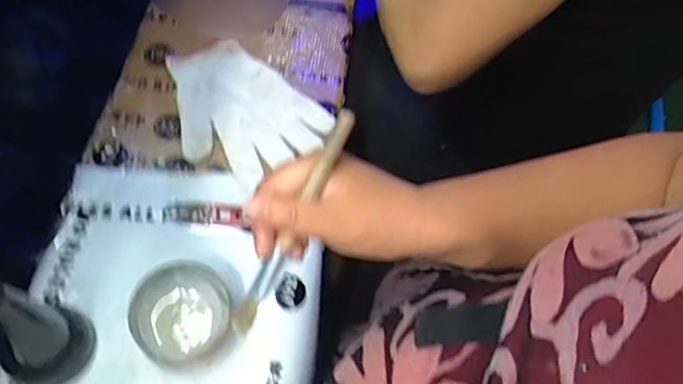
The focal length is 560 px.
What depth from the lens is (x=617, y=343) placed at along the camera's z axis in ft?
0.719

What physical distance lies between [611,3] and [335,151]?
37.0 centimetres

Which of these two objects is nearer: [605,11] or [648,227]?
[648,227]

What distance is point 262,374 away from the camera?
47.8cm

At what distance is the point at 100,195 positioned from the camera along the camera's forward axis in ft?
1.772

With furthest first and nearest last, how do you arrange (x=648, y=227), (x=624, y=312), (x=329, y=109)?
(x=329, y=109) → (x=648, y=227) → (x=624, y=312)

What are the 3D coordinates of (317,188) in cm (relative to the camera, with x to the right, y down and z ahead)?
(-1.4, -0.2, 33.8)

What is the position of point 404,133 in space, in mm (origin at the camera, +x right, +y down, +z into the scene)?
(94, -86, 820)

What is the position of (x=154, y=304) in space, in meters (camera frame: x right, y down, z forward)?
(-0.156, 0.094, 0.463)

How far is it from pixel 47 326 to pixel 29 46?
392 millimetres

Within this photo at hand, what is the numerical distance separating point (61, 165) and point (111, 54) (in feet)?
0.534

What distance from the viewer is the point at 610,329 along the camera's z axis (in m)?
0.224

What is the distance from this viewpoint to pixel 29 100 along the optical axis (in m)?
0.638

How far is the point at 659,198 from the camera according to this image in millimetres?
355

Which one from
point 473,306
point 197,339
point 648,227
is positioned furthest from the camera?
point 197,339

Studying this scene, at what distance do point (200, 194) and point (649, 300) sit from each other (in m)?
0.433

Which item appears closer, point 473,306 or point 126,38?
point 473,306

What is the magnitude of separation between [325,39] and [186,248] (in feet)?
1.035

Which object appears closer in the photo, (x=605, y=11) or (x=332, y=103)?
(x=605, y=11)

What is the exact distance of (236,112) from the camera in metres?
0.605

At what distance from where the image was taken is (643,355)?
0.687ft

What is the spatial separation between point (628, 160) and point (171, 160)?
41.9 cm

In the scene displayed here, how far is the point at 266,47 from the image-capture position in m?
0.677
